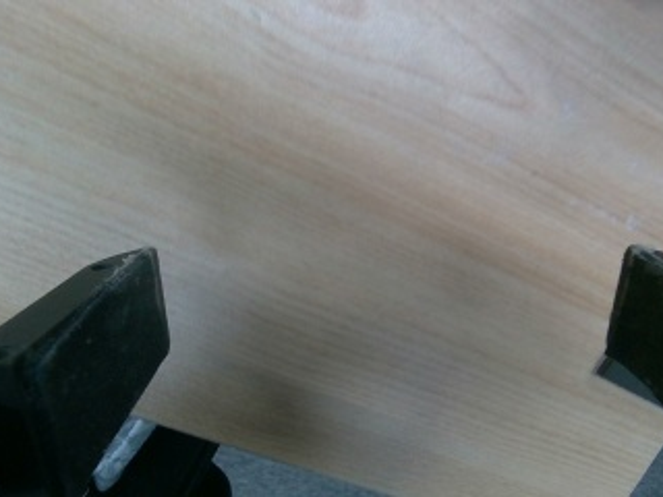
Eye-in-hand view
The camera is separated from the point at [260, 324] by 0.13 m.
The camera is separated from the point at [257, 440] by 0.13 m.
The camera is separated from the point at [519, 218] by 0.12 m.
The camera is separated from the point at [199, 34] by 0.11 m.
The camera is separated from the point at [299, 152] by 0.11 m.
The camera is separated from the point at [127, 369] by 0.08 m.
